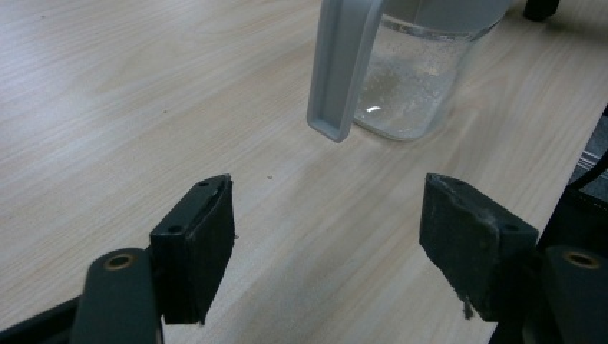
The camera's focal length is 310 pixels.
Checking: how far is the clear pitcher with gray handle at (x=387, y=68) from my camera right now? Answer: 149 mm
